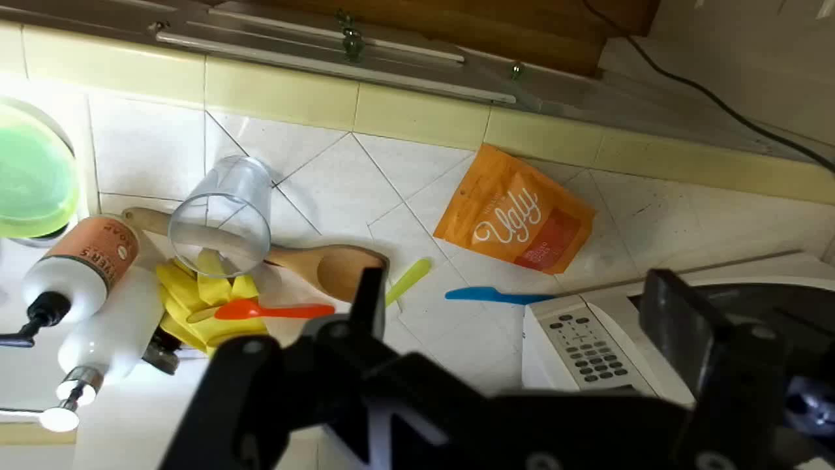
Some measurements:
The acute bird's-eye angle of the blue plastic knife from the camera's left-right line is 10°.
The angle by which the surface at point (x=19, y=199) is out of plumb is 89°.
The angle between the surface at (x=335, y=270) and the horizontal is 27°.
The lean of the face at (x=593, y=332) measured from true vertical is 0°.
